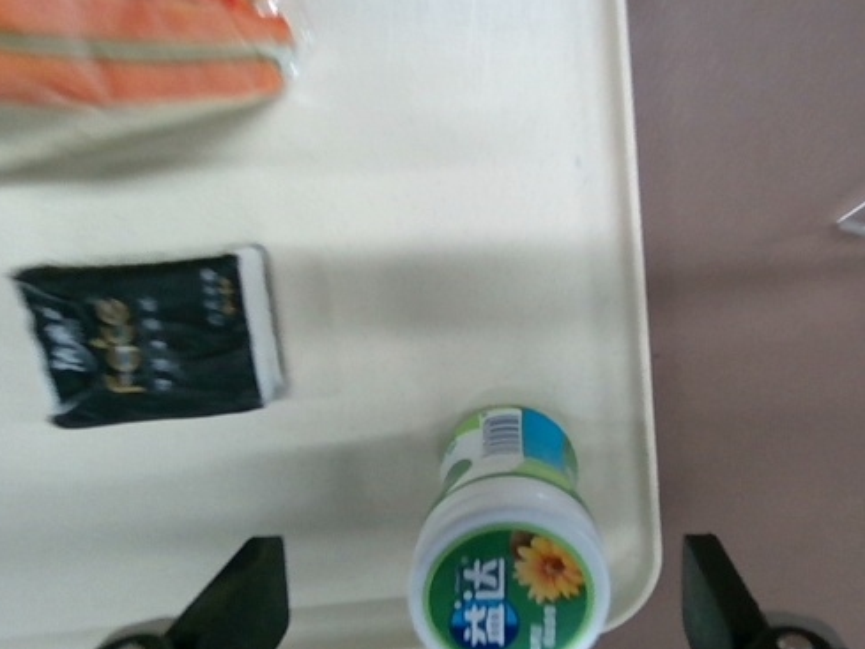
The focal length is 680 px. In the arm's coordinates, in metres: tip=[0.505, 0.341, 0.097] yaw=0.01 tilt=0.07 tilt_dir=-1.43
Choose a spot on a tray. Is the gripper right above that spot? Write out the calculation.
Tray: at (437, 191)
Where the gripper would land: (497, 476)
Offset right in the image ≈ -0.021 m
Offset up in the image ≈ 0.076 m
Image right, in the arm's axes = (cos(yaw), sin(yaw)) = (cos(0.01), sin(0.01)) = (1.000, 0.010)
Image up, in the arm's axes = (-sin(yaw), cos(yaw)) = (-0.010, 1.000)
Move = offset right · image right + offset up · image up = -0.021 · (1.000, 0.010) + 0.076 · (-0.010, 1.000) = (-0.022, 0.076) m
Goal = tip + move = (0.505, 0.341) + (-0.022, 0.076) = (0.483, 0.417) m
Length of the move = √((-0.022)² + 0.076²) = 0.079 m
Lined up (within 0.02 m)? 0.079 ≥ 0.02, so no
